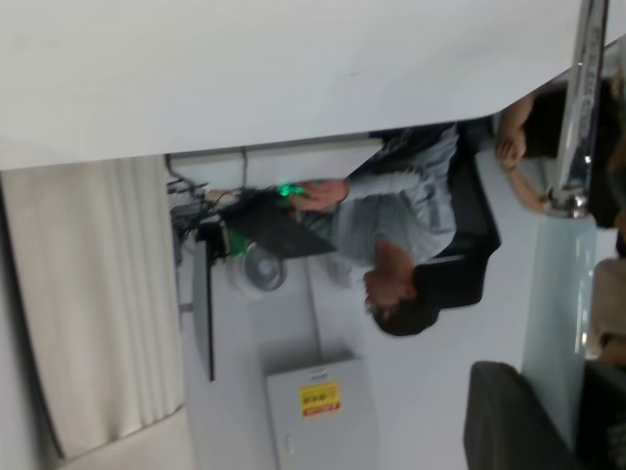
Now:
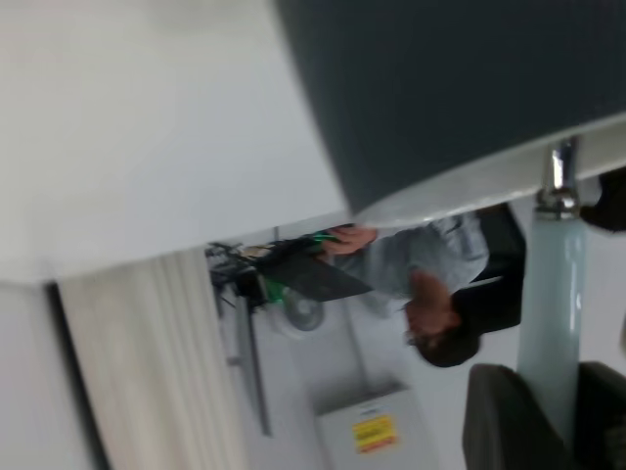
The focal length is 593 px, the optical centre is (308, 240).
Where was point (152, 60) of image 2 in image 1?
out of view
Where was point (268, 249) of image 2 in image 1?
[235, 196]
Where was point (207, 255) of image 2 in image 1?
[170, 190]
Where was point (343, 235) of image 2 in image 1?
[313, 190]
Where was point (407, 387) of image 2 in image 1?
[358, 356]
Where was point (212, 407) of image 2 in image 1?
[155, 330]
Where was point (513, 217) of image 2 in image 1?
[484, 195]
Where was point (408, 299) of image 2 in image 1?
[371, 267]
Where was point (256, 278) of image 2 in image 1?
[220, 230]
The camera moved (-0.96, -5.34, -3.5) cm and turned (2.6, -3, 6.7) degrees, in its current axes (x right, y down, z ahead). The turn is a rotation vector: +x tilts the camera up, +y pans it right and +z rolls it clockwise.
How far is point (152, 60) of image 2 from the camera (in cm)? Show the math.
In image 1: out of view, so can't triangulate
Estimated depth ≈ 22.6 cm
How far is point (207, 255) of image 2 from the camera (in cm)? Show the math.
In image 1: (170, 190)
Lens distortion: small
Corrected for the turn = (170, 190) rotated by (-2.6, 3, -6.7) degrees = (199, 232)
Shift in y = 232 - 255 = -23 px
Pixels from centre = 232 - 240 = -8 px
Depth = (focal length × move down - pixels from centre × move ahead) / shift = (593 × (-5.34) - (-8) × (-3.5)) / (-23) = (-3166.62 - 28) / (-23) = -3194.62 / (-23) = 138.9 cm
